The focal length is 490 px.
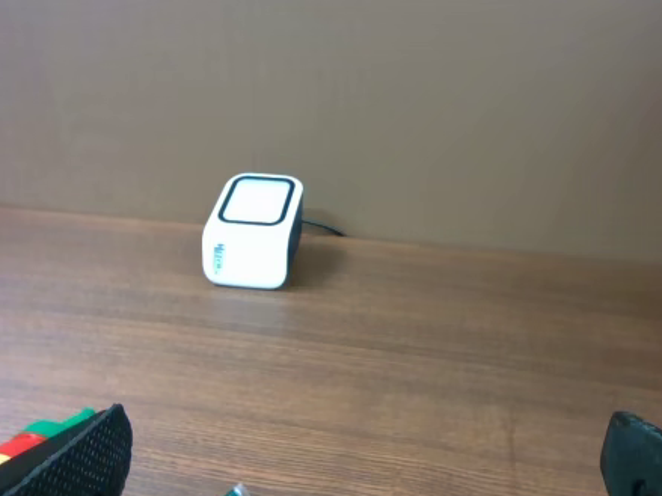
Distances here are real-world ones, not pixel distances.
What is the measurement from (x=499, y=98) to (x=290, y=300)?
32.2 centimetres

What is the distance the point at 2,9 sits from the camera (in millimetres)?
608

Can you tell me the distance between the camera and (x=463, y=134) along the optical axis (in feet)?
1.846

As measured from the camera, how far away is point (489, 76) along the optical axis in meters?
0.531

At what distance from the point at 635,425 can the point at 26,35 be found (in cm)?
73.7

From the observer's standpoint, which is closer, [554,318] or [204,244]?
[554,318]

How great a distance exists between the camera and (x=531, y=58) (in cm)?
51.5

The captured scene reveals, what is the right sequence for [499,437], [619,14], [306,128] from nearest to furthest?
[499,437] → [619,14] → [306,128]

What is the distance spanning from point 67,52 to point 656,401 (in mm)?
721

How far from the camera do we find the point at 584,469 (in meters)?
0.305

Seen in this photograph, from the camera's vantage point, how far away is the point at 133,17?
581 millimetres

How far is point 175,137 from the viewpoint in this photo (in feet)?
2.083

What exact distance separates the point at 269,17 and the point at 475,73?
0.238m

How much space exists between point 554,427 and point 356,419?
0.467 feet

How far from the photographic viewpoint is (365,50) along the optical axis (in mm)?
546

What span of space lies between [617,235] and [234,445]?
0.506m

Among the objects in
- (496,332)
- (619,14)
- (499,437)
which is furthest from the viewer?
(619,14)

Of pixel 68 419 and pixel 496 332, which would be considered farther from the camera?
pixel 496 332

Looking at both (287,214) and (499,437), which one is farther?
(287,214)

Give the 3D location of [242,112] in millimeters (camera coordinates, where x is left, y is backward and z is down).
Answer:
(106, -604, -164)

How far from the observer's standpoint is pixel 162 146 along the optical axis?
0.644 m

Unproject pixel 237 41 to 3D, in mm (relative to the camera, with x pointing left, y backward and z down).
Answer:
(105, -569, -236)

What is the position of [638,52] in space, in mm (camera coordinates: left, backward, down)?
(-324, -492, -207)
